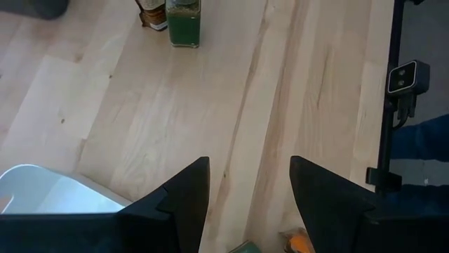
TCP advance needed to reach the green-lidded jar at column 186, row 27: 9in
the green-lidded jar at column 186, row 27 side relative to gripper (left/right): left
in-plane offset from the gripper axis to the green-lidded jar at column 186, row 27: 2in to the left, 3in up
